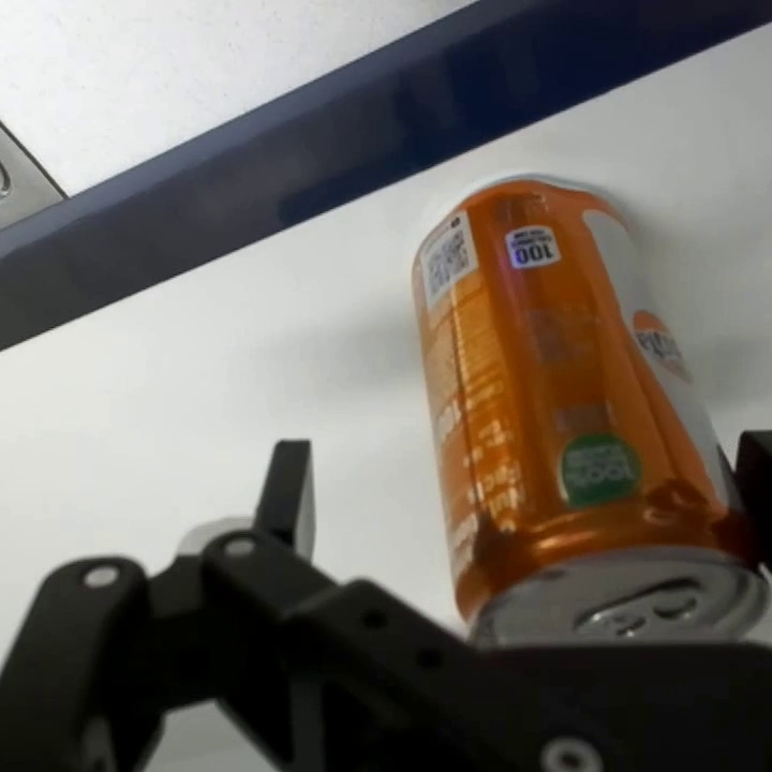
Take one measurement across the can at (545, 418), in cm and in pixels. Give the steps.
True size ≈ 5.5 cm
Endpoints: (434, 434), (698, 398)
Size in the image = √((698 − 434)² + (434 − 398)²) = 266 px
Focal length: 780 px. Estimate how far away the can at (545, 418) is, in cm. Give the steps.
Depth = focal length × true size / size in the image = 780 × 5.5 / 266 = 16.1 cm
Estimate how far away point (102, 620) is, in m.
0.097
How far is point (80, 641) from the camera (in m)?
0.093
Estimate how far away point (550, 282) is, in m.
0.168
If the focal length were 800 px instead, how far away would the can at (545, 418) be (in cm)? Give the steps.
Depth = focal length × true size / size in the image = 800 × 5.5 / 266 = 16.5 cm
